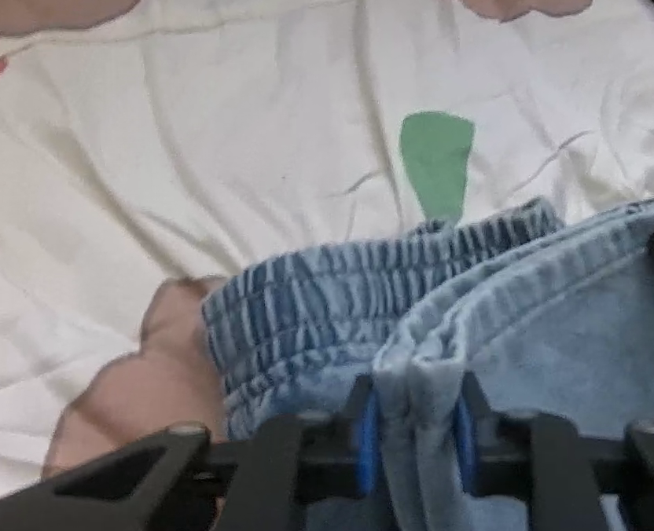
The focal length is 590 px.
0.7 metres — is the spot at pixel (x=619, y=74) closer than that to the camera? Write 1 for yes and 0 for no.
1
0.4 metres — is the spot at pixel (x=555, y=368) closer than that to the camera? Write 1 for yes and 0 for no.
1
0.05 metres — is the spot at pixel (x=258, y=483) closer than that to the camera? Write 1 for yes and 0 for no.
0
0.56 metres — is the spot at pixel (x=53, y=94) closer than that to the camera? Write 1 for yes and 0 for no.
1
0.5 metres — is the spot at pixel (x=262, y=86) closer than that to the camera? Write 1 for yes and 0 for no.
1
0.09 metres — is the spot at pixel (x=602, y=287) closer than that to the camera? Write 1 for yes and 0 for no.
0
